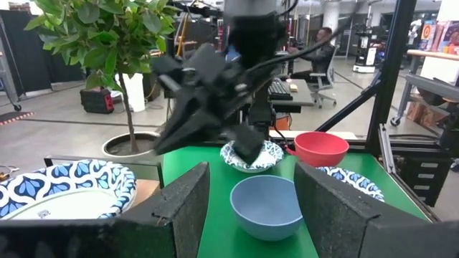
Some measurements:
Question: With columns numbered from the left edge, is the column shift that would bring the patterned bowl near (83, 189) to the centre negative or positive?
Answer: positive

Question: Want the patterned bowl near (83, 189) farther from the image centre? Push it from which side, right or left?
Answer: right

